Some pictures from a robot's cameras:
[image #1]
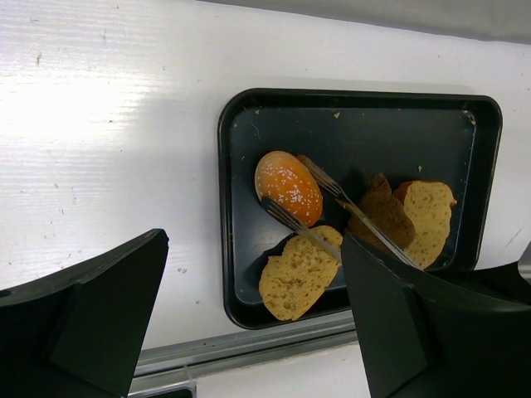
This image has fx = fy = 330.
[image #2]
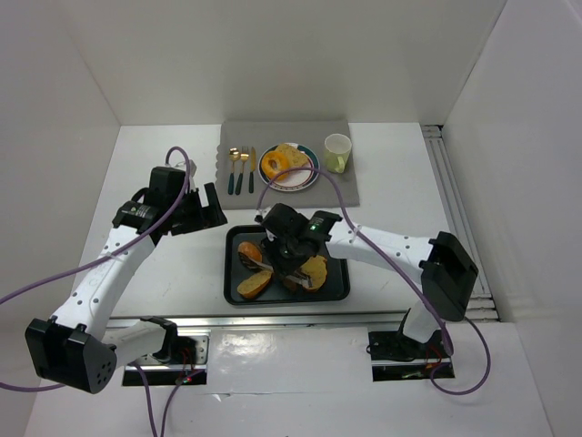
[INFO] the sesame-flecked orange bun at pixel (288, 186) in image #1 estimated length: 7 centimeters.
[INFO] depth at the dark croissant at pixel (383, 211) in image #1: 33 centimeters.
